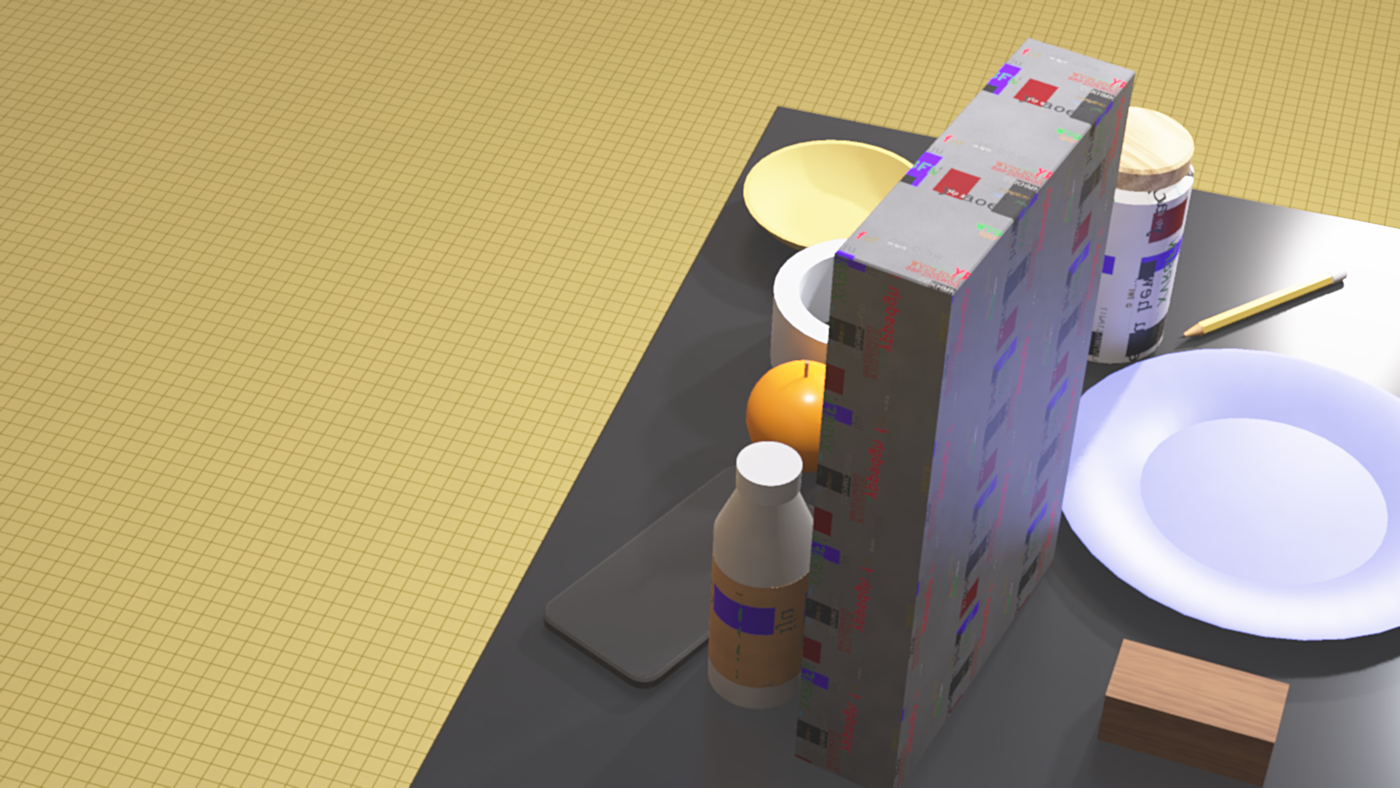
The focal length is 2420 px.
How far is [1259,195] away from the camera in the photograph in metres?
2.868

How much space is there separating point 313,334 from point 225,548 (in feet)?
1.109

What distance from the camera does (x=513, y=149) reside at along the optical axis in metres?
2.899

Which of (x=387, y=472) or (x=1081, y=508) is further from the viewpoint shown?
(x=387, y=472)

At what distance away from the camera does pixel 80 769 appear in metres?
2.146

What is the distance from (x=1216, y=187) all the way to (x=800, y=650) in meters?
1.836

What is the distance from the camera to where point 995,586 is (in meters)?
1.175

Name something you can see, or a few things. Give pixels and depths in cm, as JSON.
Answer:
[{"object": "pencil", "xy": [1267, 302], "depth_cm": 143.1}, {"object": "plate", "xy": [1244, 491], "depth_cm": 130.8}]

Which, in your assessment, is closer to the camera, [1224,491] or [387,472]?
[1224,491]

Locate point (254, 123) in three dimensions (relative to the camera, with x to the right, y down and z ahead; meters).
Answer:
(-0.539, -0.327, 2.926)

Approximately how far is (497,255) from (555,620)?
1.555 meters

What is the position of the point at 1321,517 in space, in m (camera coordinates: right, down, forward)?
(0.333, 0.066, 1.294)

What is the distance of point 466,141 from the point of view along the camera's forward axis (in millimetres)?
2909

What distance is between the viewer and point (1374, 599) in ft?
4.059

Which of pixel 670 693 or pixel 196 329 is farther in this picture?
pixel 196 329

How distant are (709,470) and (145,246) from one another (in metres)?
1.566

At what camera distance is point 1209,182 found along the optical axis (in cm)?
288.6

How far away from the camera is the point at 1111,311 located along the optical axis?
4.467 feet
